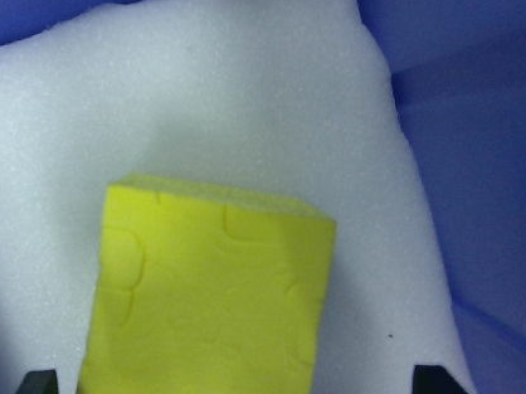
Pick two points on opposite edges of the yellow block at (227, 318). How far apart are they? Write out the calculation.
Real size ≈ 6.0 cm
Edges: (95, 298), (317, 332)
Apparent size = √((317 - 95)² + (332 - 298)²) = 225 px
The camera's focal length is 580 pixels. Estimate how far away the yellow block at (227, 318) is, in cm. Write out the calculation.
Depth = focal length × real size / apparent size = 580 × 6.0 / 225 = 15.5 cm
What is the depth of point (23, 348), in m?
0.218
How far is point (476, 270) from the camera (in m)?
0.186
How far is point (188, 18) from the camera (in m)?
0.213
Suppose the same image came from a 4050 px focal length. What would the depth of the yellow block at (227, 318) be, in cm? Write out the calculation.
Depth = focal length × real size / apparent size = 4050 × 6.0 / 225 = 108.0 cm
